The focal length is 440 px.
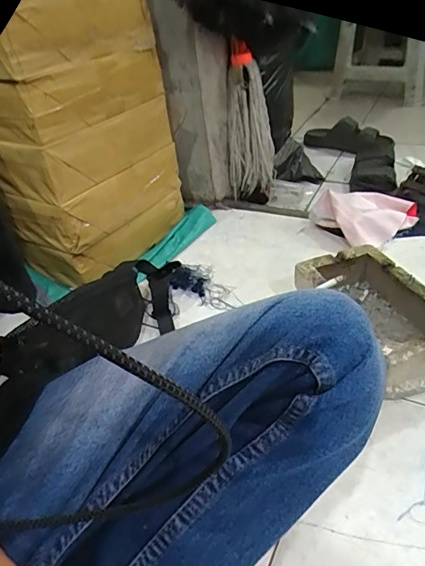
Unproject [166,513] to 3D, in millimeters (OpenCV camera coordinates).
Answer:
(-29, 149, 285)

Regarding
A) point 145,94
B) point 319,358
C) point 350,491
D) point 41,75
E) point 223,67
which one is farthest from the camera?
point 223,67

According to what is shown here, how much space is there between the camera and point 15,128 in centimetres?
60.7

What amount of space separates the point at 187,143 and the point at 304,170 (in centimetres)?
39.9

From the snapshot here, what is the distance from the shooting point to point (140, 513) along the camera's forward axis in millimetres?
287

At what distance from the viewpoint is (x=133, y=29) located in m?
0.68

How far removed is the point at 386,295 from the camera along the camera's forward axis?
24.92 inches

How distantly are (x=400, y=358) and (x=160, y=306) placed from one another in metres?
0.36

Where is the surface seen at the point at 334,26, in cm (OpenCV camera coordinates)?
(42.2, -89.4, 154.1)

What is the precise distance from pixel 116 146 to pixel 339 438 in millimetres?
580

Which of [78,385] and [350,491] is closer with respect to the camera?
[78,385]

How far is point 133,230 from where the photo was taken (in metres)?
0.77

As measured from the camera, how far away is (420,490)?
1.456ft

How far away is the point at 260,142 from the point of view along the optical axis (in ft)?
3.08

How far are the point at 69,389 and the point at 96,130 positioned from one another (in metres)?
0.46

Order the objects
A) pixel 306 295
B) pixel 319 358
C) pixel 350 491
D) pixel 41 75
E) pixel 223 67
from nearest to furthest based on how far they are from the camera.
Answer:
pixel 319 358
pixel 306 295
pixel 350 491
pixel 41 75
pixel 223 67

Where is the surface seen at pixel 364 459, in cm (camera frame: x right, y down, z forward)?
(16.3, 19.0, 47.8)

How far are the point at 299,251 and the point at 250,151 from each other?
0.918 ft

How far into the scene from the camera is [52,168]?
62.4cm

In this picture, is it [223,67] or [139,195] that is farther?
[223,67]

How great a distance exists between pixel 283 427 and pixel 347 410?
0.04 m

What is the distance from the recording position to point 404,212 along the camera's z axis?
33.52 inches

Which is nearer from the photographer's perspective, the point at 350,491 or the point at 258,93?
the point at 350,491
